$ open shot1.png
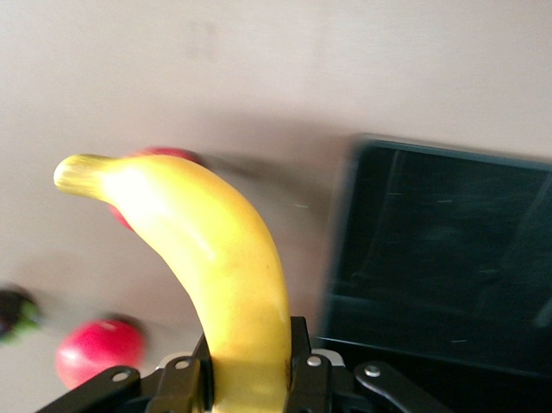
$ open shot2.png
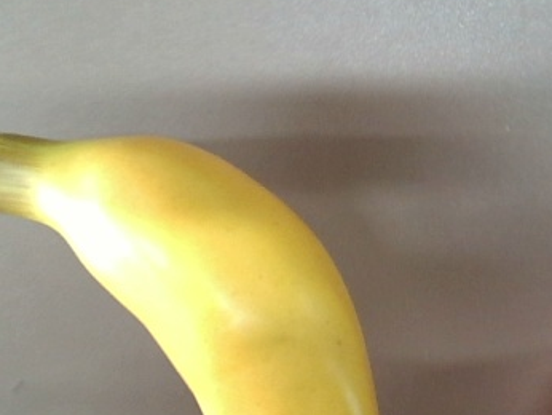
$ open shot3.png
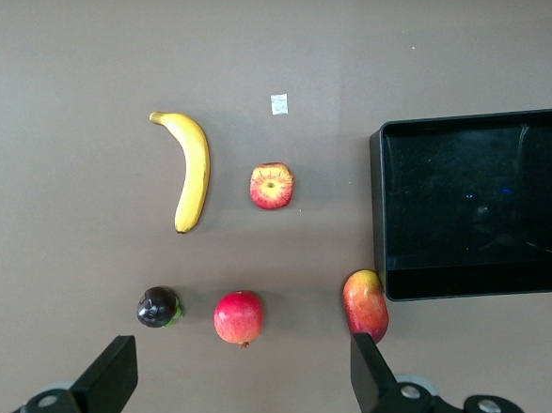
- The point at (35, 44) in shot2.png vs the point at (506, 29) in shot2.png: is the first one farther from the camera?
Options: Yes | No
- Yes
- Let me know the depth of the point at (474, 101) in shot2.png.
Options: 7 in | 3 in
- 7 in
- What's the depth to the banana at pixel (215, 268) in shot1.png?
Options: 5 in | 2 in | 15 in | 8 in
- 5 in
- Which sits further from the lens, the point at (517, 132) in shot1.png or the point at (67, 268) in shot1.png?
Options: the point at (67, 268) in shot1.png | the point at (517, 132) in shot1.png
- the point at (67, 268) in shot1.png
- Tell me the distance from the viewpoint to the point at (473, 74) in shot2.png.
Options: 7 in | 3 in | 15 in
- 7 in
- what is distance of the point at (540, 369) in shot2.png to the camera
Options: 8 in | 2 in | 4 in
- 8 in
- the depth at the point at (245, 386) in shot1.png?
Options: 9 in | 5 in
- 5 in
